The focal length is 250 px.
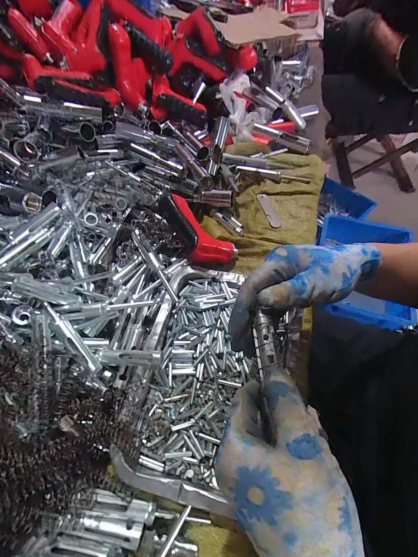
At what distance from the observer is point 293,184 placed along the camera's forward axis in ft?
1.576

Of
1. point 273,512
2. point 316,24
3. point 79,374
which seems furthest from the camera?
point 316,24

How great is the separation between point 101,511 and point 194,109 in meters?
0.628

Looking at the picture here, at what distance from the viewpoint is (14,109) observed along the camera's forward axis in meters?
0.466

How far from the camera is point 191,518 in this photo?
0.247m

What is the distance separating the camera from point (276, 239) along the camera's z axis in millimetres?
406

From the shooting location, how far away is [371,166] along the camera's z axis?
1289 millimetres

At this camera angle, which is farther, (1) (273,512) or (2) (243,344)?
(2) (243,344)

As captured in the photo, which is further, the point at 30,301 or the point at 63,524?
the point at 30,301

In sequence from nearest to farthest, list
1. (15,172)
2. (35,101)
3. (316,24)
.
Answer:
1. (15,172)
2. (35,101)
3. (316,24)

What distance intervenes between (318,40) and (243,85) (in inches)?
22.62

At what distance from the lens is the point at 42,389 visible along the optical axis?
0.876 feet

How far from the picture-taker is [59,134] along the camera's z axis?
46.8 centimetres

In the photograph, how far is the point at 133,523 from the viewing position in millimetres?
233

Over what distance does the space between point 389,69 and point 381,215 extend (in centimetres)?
80.8

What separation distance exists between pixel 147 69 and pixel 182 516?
2.393 ft

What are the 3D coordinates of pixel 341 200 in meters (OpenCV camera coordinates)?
(0.600, -0.354, 1.151)

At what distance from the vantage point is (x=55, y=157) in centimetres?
41.3

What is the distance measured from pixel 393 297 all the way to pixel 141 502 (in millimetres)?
347

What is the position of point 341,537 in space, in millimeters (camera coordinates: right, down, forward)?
(68, 132, 130)

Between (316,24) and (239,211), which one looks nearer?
(239,211)

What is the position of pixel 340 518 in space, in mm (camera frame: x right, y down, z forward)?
(69, 126, 134)

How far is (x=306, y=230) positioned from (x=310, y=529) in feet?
1.219
